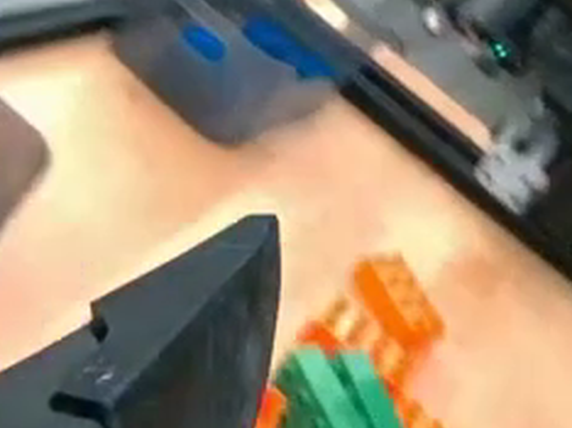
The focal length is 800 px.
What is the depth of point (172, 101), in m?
0.56
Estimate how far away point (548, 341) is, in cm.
61.3
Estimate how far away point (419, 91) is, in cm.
82.3
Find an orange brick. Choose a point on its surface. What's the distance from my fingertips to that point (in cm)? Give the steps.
Where the fingertips would meet: at (473, 261), depth: about 11.0 cm
Orange brick: at (385, 282), depth: about 50.8 cm
Ahead = object depth - fingertip depth = 50.8 - 11.0 = 39.8 cm
Right of the fingertips: about -2.0 cm
Down from the fingertips: about 8.3 cm
Total distance = sqrt(ahead^2 + right^2 + down^2) = sqrt(39.8^2 + (-2.0)^2 + 8.3^2) = 40.7 cm
